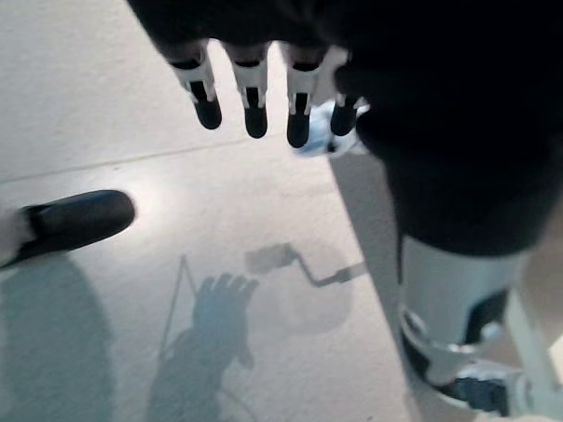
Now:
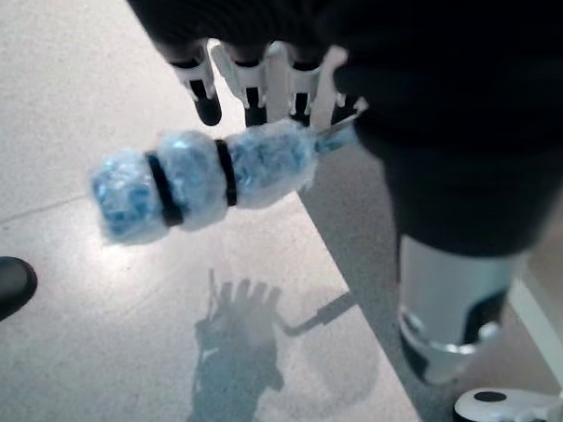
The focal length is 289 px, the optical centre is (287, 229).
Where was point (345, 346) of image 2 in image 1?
[354, 302]
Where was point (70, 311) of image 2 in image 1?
[154, 240]
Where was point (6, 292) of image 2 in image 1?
[111, 217]
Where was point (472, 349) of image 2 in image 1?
on the gripper
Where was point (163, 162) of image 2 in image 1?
moved
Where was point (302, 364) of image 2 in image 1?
[319, 310]
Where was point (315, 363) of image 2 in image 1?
[329, 311]
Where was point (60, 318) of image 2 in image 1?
[146, 243]
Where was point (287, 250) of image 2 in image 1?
[319, 220]
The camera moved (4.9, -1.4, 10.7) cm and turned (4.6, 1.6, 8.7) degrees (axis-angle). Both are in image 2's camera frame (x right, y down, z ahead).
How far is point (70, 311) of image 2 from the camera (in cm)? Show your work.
Same point in image 1: (154, 240)
Lens distortion: small
With the camera's turn undone = (154, 240) rotated by (-4.6, -1.6, -8.7) degrees = (148, 285)
Shift in x = 148 - 70 = 78 px
Pixels from centre = 148 - 287 = -139 px
Depth = (focal length · move right - pixels from centre · move ahead) / shift = (289 · 4.9 - (-139) · 10.7) / 78 = (1416.1 - (-1487.3)) / 78 = 2903.4 / 78 = 37.2 cm
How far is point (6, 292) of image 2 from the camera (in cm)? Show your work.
Same point in image 1: (111, 217)
Lens distortion: small
With the camera's turn undone = (111, 217) rotated by (-4.6, -1.6, -8.7) degrees = (101, 268)
Shift in x = 101 - 6 = 95 px
Pixels from centre = 101 - 287 = -186 px
Depth = (focal length · move right - pixels from centre · move ahead) / shift = (289 · 4.9 - (-186) · 10.7) / 95 = (1416.1 - (-1990.2)) / 95 = 3406.3 / 95 = 35.9 cm
